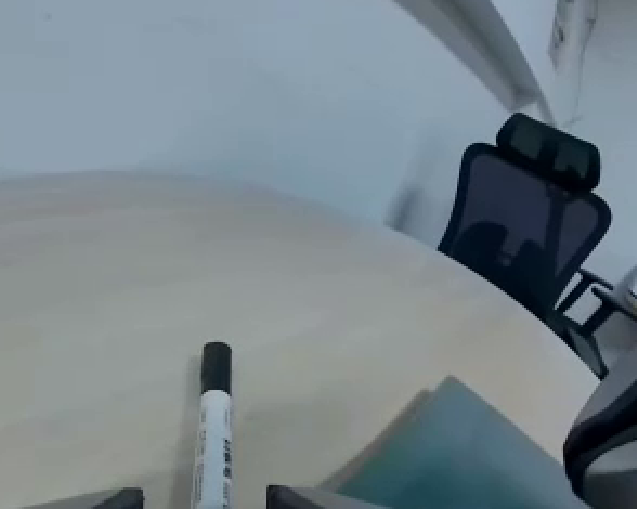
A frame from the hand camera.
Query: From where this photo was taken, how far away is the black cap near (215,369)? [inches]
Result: Estimated at 6.6 inches.
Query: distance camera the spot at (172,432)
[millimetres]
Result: Somewhere near 136 millimetres.
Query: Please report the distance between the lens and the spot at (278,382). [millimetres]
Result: I'd estimate 196 millimetres.
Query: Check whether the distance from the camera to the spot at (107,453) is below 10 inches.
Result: Yes.
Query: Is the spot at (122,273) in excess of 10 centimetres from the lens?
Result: Yes.
